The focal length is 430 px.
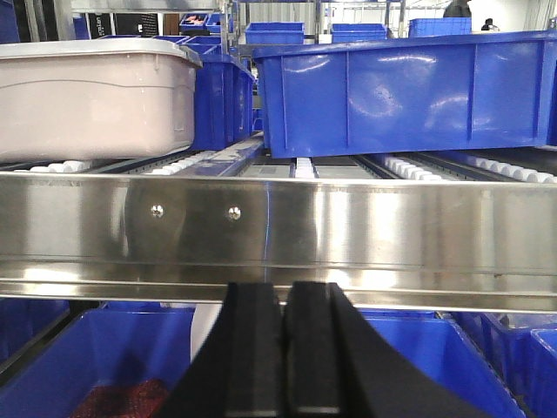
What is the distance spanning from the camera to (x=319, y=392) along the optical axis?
3.01 inches

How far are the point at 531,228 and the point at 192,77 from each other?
0.521 m

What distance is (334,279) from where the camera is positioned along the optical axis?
315 millimetres

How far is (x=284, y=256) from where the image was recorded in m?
0.325

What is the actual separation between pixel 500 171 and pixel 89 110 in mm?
556

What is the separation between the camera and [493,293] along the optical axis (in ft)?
1.052

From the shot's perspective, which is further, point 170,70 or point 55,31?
point 55,31

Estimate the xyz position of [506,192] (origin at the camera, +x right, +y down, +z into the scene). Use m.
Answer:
(0.157, -0.002, 0.298)

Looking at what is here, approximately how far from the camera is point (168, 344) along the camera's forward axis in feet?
3.024

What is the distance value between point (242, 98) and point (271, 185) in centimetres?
60.3

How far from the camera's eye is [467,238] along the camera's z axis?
0.309m

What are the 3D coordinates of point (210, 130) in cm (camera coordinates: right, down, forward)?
(-12.0, -11.7, 77.0)

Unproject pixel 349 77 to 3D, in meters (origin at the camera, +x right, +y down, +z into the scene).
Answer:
(0.106, -0.175, 0.637)

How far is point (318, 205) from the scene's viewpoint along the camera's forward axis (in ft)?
1.021

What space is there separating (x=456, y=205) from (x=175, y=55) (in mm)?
415

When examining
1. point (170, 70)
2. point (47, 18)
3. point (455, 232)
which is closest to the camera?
point (455, 232)

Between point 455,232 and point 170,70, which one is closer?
point 455,232

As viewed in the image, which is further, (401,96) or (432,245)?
(401,96)

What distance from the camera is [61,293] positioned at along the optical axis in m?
0.336

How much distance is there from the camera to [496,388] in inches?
27.50

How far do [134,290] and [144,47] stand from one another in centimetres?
32.5

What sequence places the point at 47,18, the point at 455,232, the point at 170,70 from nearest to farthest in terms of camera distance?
the point at 455,232 → the point at 170,70 → the point at 47,18

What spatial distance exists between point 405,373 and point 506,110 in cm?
65.5
